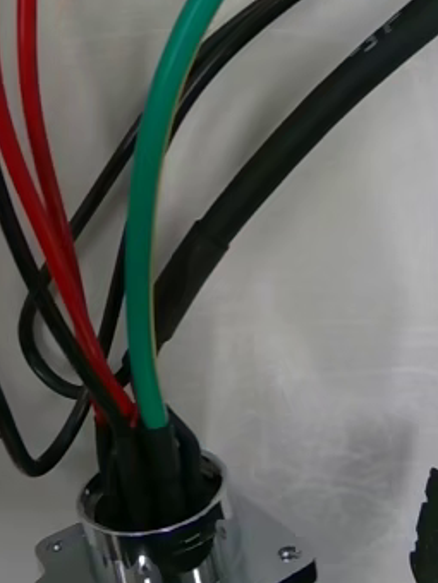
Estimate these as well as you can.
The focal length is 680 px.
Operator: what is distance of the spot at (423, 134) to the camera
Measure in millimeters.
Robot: 91 mm
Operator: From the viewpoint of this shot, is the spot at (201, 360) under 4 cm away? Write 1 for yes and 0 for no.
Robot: 0
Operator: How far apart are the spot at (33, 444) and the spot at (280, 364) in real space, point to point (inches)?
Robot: 1.6 in
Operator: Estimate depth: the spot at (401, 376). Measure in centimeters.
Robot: 11.0 cm
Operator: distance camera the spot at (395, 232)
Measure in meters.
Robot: 0.097 m
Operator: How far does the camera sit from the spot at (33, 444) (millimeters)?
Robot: 108 mm
